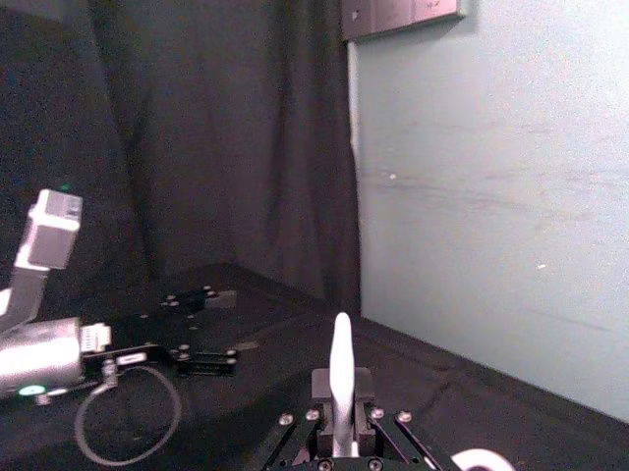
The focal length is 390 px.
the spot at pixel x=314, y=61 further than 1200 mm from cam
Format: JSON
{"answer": false}

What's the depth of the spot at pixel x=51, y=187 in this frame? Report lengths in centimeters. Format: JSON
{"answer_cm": 66.7}

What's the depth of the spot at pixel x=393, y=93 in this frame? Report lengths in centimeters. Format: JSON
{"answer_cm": 81.8}

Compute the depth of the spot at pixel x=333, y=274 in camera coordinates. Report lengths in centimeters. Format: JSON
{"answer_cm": 96.6}

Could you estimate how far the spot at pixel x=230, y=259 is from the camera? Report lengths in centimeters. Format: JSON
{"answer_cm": 90.8}

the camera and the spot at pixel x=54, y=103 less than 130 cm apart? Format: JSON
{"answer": true}

